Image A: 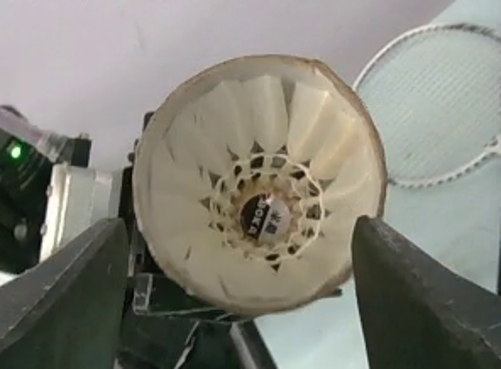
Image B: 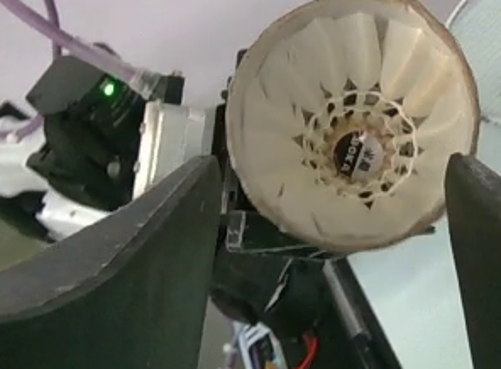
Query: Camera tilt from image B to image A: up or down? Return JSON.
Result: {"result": "up"}
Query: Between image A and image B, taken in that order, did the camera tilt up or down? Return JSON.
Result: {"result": "down"}
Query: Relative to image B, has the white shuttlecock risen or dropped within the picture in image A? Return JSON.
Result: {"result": "dropped"}
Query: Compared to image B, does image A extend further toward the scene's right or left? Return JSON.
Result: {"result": "right"}
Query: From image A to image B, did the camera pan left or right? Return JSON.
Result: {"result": "left"}
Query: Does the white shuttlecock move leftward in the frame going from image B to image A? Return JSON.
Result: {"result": "yes"}
